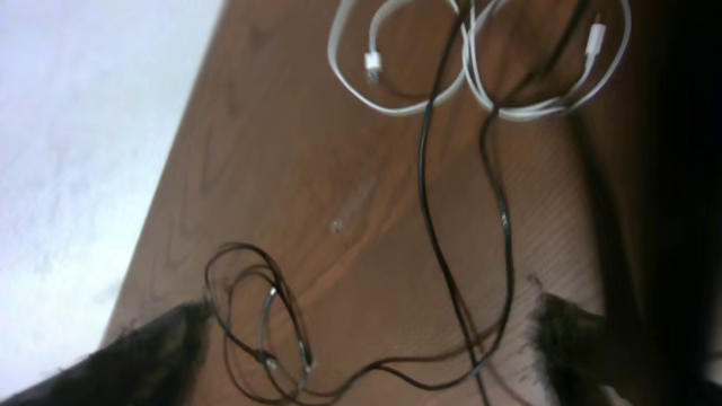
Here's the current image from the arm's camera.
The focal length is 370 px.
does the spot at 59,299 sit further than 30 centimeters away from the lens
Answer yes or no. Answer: yes
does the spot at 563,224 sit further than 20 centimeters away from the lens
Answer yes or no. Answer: yes
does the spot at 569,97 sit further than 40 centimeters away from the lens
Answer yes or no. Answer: no
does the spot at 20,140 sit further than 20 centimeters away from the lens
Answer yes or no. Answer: yes
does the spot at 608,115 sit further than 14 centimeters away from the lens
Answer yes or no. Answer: yes
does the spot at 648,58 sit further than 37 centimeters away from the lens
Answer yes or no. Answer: no
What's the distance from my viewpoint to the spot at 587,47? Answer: Estimated at 24.4 centimeters.
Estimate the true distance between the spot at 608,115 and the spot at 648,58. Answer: It comes to 3.9 centimeters.
